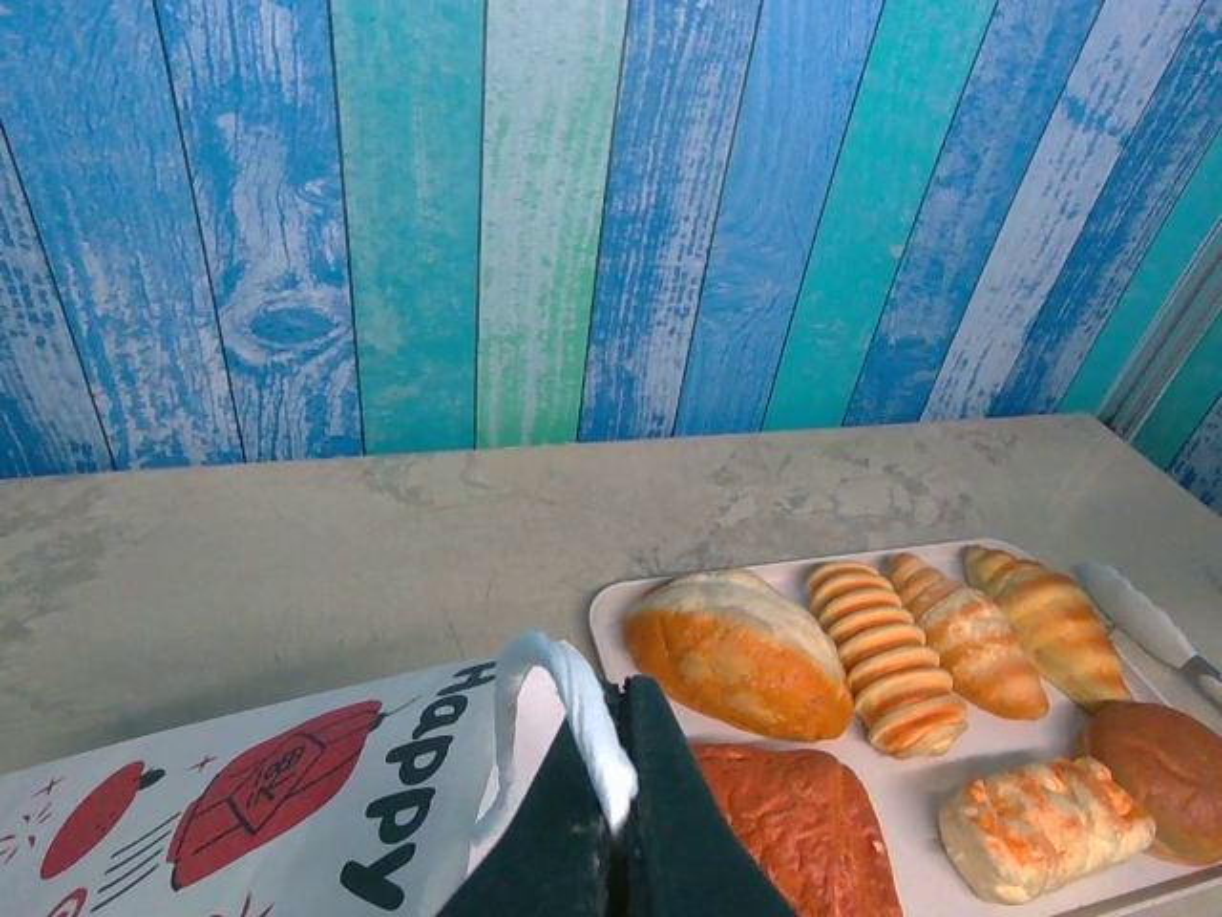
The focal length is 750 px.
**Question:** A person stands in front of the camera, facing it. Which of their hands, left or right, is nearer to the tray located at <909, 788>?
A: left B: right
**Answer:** A

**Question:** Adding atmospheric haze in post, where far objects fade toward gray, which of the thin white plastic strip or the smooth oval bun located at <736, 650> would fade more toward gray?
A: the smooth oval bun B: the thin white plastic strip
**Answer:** A

